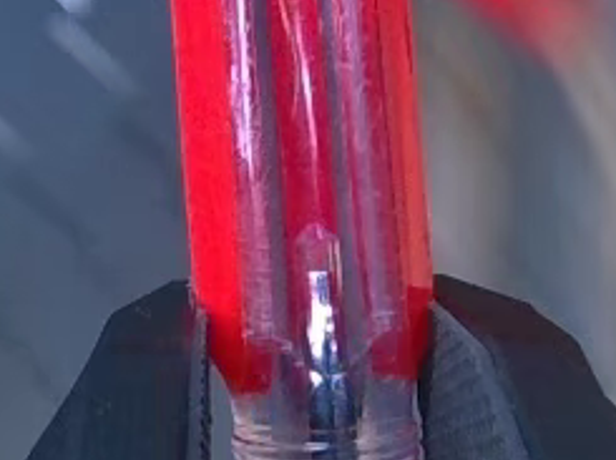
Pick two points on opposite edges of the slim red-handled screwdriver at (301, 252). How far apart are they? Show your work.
Actual span ≈ 2.2 cm
Edges: (193, 261), (426, 243)
Span in the image = √((426 − 193)² + (261 − 243)²) = 234 px
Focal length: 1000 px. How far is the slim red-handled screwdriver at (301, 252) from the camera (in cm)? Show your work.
Distance from the camera = focal length × actual span ÷ span in the image = 1000 × 2.2 ÷ 234 = 9.4 cm
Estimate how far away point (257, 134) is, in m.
0.09
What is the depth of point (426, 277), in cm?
9.4
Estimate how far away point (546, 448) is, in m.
0.07
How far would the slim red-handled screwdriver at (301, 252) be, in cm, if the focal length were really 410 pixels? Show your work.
Distance from the camera = focal length × actual span ÷ span in the image = 410 × 2.2 ÷ 234 = 3.9 cm
